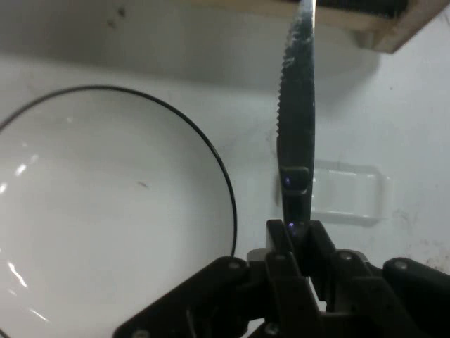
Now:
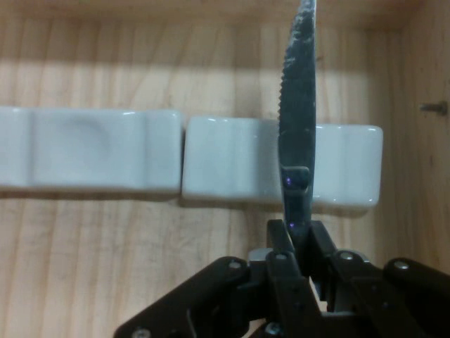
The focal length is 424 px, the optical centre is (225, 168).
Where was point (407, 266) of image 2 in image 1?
on the gripper
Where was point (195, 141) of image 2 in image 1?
out of view
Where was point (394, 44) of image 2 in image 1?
out of view
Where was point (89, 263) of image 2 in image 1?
out of view
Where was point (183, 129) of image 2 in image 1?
out of view
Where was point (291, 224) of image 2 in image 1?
moved
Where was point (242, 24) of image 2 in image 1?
out of view
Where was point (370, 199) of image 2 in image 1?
out of view
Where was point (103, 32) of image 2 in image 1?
out of view
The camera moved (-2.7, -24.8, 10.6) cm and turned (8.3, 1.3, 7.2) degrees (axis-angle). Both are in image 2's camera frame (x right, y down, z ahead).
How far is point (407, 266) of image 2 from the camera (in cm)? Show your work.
Same point in image 1: it moves with the camera, so can't triangulate
Depth ≈ 13.3 cm
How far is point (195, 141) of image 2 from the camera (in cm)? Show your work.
Same point in image 1: out of view, so can't triangulate
Depth ≈ 23.2 cm
